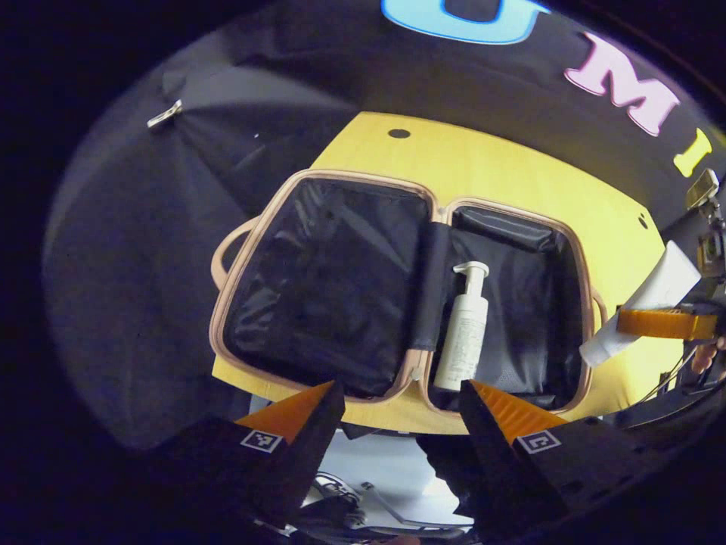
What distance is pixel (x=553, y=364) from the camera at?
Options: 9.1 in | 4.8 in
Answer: 9.1 in
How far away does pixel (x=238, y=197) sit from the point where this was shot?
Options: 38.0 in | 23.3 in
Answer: 23.3 in
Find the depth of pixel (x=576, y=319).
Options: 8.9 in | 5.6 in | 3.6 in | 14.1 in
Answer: 8.9 in
